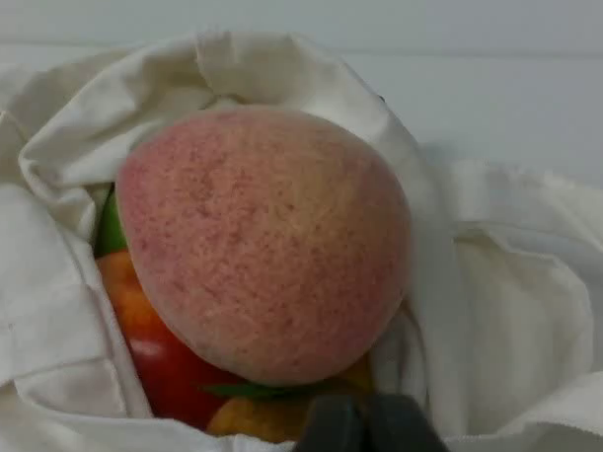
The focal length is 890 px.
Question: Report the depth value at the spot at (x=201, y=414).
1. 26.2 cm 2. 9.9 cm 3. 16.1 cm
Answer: 1

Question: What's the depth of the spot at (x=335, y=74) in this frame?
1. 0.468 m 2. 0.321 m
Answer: 2

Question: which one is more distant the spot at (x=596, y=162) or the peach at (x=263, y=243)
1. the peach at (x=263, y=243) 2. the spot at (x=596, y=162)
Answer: 2

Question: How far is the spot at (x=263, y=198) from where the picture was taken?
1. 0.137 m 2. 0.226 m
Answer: 2

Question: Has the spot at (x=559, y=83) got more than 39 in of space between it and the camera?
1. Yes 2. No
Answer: 2

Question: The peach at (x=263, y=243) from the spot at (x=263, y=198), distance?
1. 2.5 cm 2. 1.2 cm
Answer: 2

